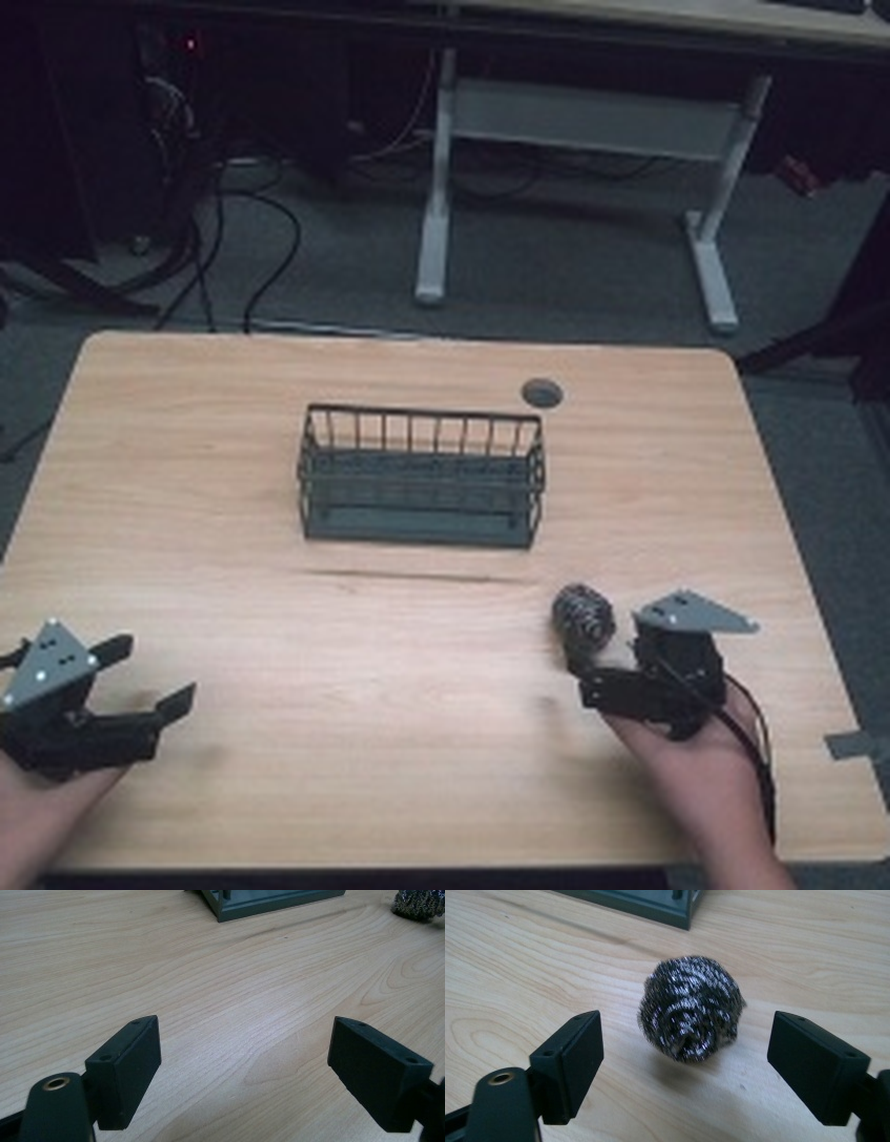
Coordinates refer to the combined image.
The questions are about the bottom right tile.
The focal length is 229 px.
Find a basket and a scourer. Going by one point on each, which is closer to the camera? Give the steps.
Basket: at (655, 906), depth ≈ 20.3 cm
Scourer: at (689, 1009), depth ≈ 10.5 cm
Comparison: 10.5 < 20.3
Closer to the camera: scourer
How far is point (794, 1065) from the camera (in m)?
0.08
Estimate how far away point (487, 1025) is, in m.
0.16
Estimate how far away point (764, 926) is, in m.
0.20
